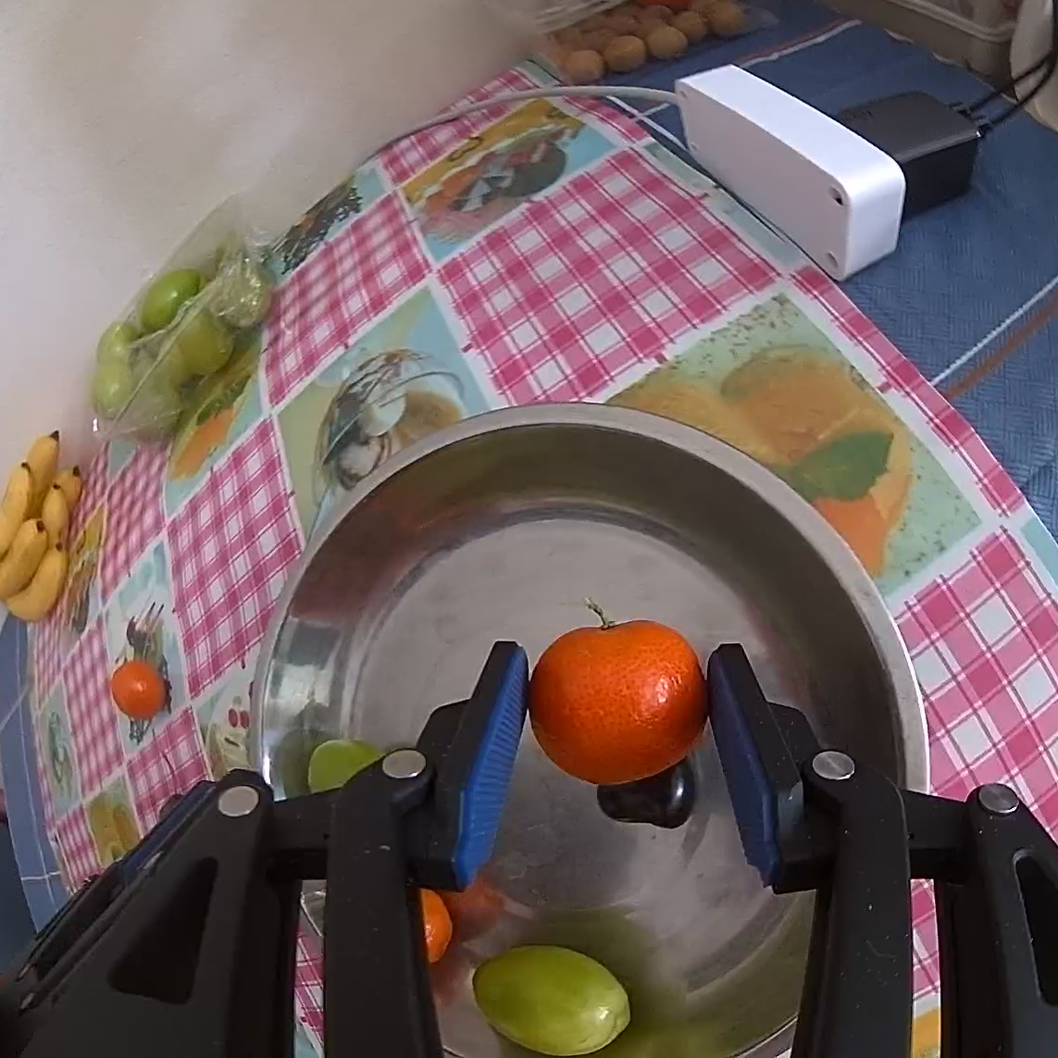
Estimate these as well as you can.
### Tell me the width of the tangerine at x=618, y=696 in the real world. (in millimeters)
37 mm

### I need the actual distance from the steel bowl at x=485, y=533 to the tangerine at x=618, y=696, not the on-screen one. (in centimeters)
11.7 cm

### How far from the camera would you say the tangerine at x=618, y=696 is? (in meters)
0.105 m

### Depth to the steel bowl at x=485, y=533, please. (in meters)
0.208 m

